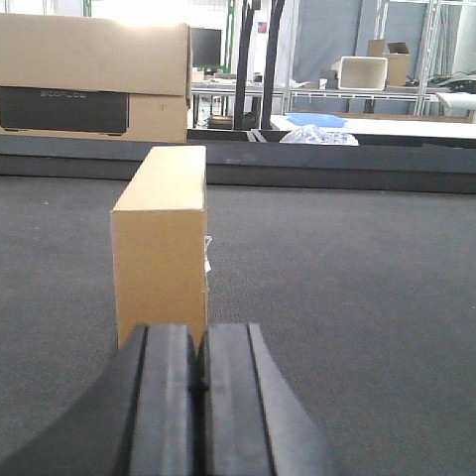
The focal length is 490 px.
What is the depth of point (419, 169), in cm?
94.6
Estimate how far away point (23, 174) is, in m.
0.95
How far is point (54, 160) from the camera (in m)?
0.94
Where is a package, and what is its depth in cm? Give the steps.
Position in the image: (161, 244)
Edge pixels: (112, 245), (204, 245)
Size in pixels = 204 - 112 = 92 px
Physical size ~ 5.4 cm
Depth = focal length * physical size / size in pixels = 490 * 5.4 / 92 = 28.8 cm
